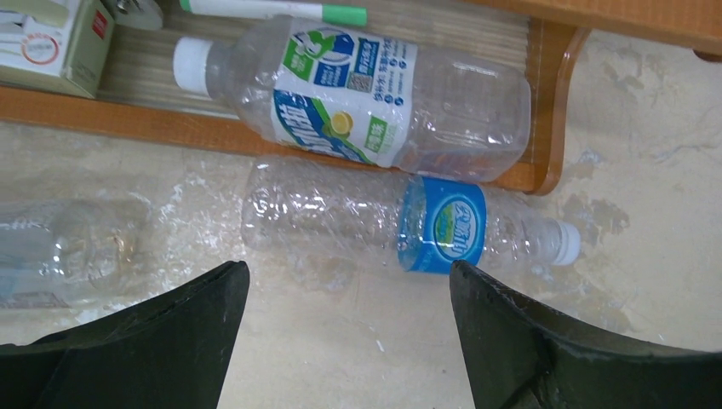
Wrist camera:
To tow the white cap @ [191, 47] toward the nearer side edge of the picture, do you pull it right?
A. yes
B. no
B
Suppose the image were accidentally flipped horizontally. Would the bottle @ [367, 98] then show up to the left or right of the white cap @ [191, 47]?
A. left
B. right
A
